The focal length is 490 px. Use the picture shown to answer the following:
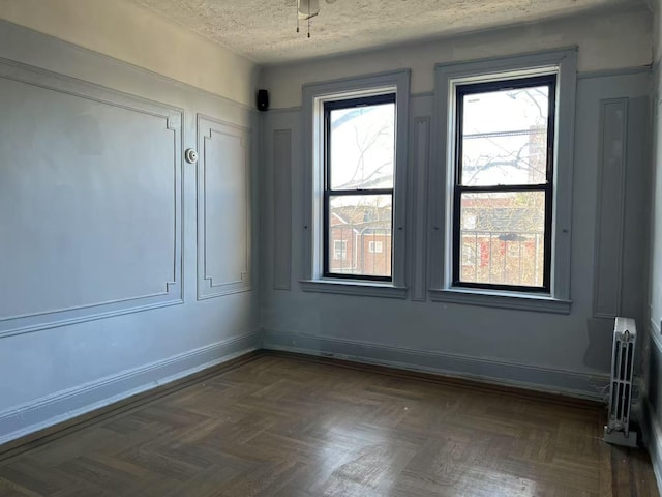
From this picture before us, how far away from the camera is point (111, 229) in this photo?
10.6 ft

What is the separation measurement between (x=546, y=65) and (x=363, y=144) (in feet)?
5.06

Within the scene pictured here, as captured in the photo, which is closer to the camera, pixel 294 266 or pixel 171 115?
pixel 171 115

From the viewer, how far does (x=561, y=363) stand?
3547mm

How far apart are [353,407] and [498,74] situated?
8.68 ft

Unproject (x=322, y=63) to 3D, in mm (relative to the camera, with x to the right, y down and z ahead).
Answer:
(-78, -1641, 4363)

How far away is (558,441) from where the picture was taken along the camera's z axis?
277 cm

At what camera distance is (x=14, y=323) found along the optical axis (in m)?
2.73

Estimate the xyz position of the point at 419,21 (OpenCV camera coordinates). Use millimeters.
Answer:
(643, -1650, 3566)

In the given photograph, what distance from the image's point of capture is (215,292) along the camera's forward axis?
13.7ft

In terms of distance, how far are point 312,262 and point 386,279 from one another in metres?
0.68

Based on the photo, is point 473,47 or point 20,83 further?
point 473,47

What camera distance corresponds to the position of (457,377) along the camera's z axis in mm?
3867

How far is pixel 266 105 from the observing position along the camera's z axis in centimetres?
458

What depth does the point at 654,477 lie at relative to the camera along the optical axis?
7.86ft

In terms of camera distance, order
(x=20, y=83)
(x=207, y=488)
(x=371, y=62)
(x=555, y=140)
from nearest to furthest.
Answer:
1. (x=207, y=488)
2. (x=20, y=83)
3. (x=555, y=140)
4. (x=371, y=62)

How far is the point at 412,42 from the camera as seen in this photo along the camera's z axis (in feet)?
13.0

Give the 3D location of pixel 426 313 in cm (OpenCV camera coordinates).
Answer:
(78, 53, 400)

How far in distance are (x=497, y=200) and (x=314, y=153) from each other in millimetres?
1627

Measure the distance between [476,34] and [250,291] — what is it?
288cm

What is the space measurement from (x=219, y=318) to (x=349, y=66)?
8.02 ft

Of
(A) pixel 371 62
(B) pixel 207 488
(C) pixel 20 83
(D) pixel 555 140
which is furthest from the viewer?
(A) pixel 371 62
